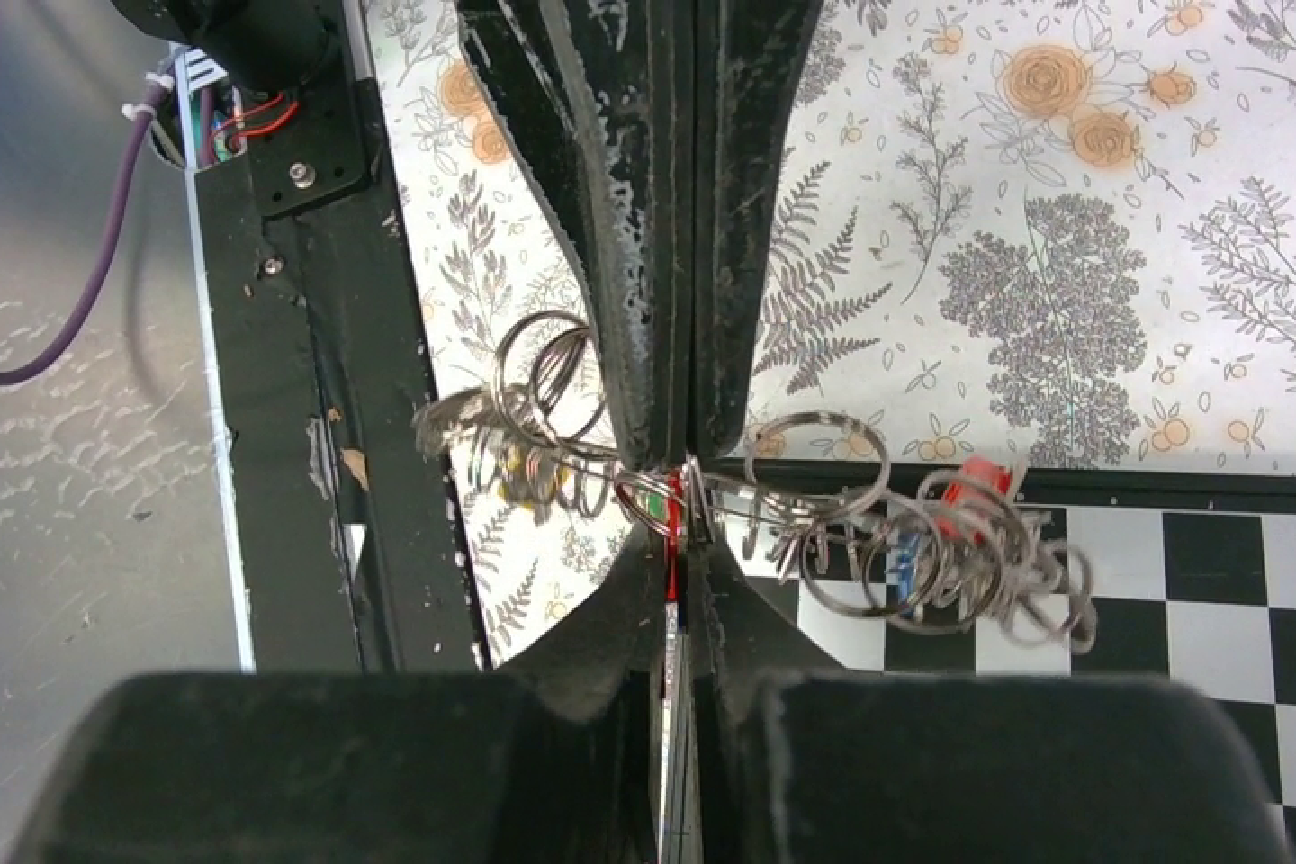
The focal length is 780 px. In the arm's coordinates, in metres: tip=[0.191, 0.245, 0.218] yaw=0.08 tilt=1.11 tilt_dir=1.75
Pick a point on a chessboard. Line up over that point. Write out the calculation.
Chessboard: at (1266, 607)
Where the gripper would land: (775, 584)
Gap right in the image: about 0.189 m
Gap up in the image: about -0.013 m
Image right, in the arm's axes = (cos(yaw), sin(yaw)) = (cos(0.08), sin(0.08)) = (0.997, 0.080)
Image up, in the arm's axes = (-sin(yaw), cos(yaw)) = (-0.080, 0.997)
Move = gap right * image right + gap up * image up = 0.189 * (0.997, 0.080) + (-0.013) * (-0.080, 0.997) = (0.189, 0.002) m
New position = tip + move = (0.191, 0.245) + (0.189, 0.002) = (0.380, 0.247) m
Length of the move = sqrt(0.189^2 + 0.002^2) = 0.189 m
Lined up before moving (within 0.02 m)? 0.189 >= 0.02, so no
